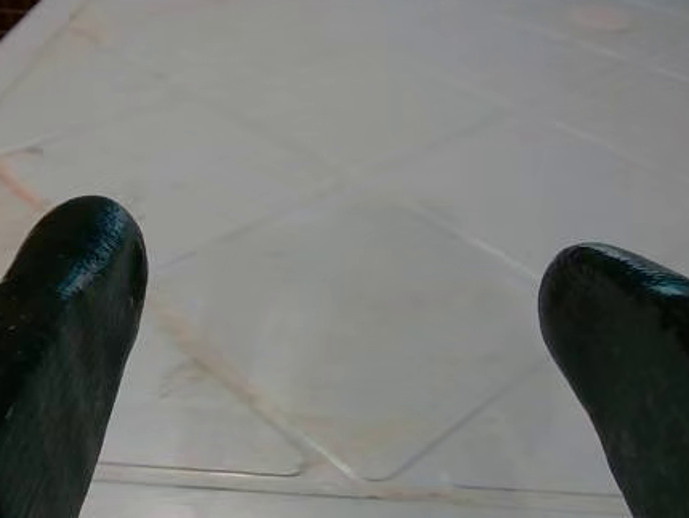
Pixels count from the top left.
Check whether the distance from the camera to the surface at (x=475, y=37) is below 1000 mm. yes
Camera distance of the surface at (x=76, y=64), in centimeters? 34.1 cm
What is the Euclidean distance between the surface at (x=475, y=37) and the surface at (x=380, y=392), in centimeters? 28.8 cm
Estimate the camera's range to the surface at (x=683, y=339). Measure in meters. 0.074 m
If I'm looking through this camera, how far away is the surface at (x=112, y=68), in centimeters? 34.2 cm
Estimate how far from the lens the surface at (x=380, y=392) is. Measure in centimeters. 20.0 cm
